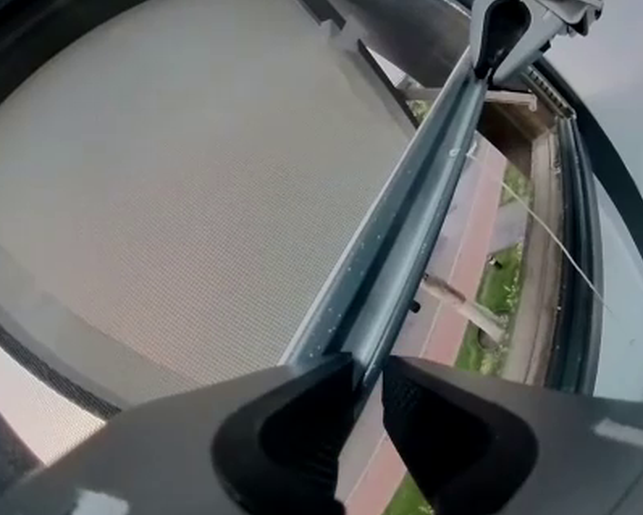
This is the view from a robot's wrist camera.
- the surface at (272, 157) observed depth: 39.4cm
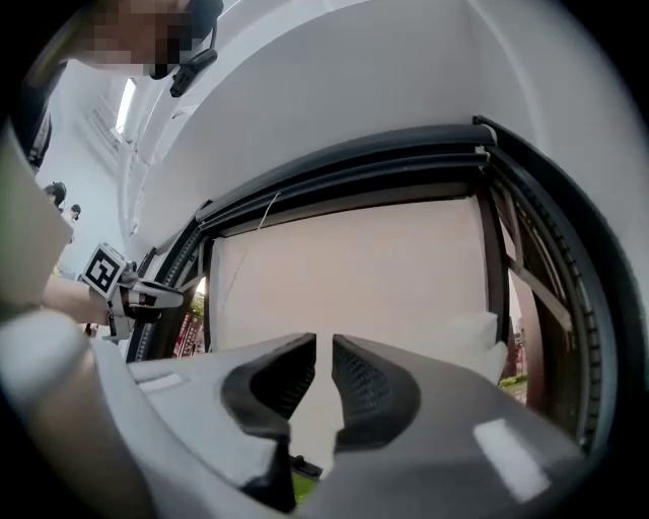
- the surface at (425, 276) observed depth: 25.4cm
